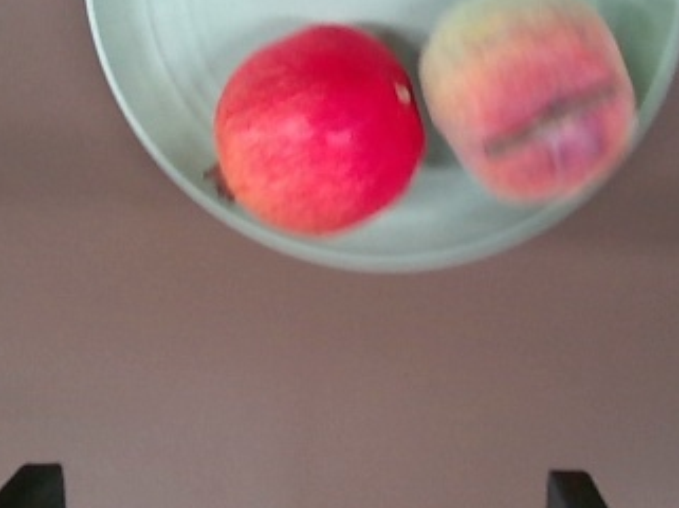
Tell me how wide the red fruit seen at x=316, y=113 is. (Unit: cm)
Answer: approximately 7.9 cm
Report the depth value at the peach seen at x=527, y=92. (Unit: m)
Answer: approximately 0.278 m
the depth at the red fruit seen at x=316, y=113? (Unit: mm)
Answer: approximately 285 mm
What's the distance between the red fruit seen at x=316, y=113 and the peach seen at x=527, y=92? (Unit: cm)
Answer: approximately 7.3 cm
